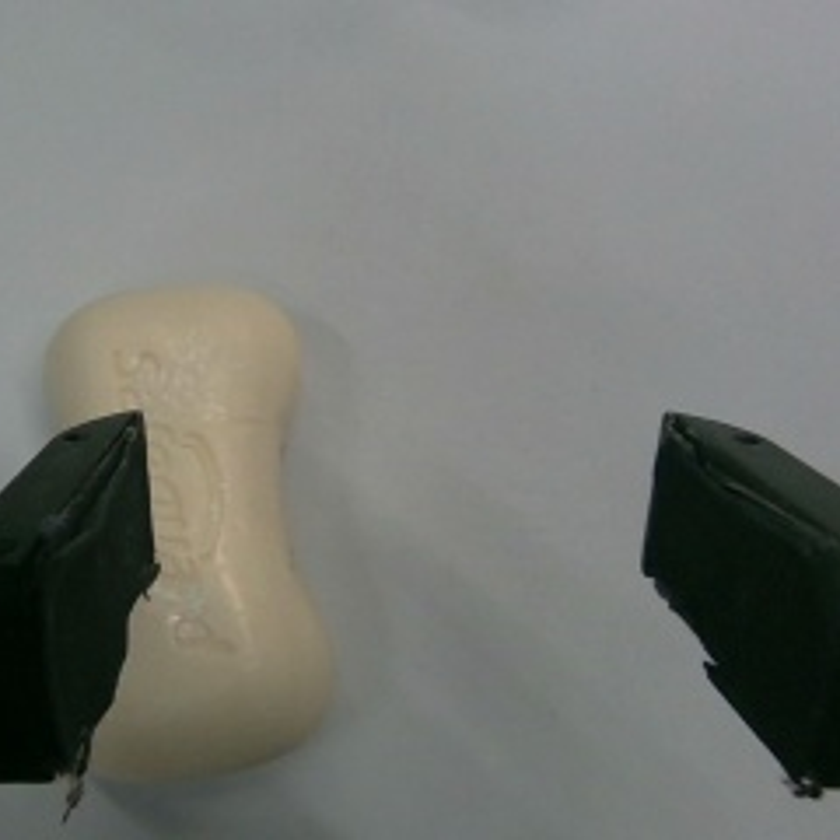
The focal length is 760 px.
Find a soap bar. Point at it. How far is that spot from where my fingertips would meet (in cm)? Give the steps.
Where the fingertips would meet: pixel (394, 463), depth ≈ 11.2 cm
Soap bar: pixel (183, 355), depth ≈ 14.1 cm
Forward = object depth - fingertip depth = 14.1 - 11.2 = 2.9 cm
Right of the fingertips ≈ -3.7 cm
Down from the fingertips ≈ -1.8 cm
Distance = sqrt(forward^2 + right^2 + down^2) = sqrt(2.9^2 + (-3.7)^2 + (-1.8)^2) = 5.0 cm
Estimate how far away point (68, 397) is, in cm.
14.2
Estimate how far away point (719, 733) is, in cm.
15.5
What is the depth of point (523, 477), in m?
0.169
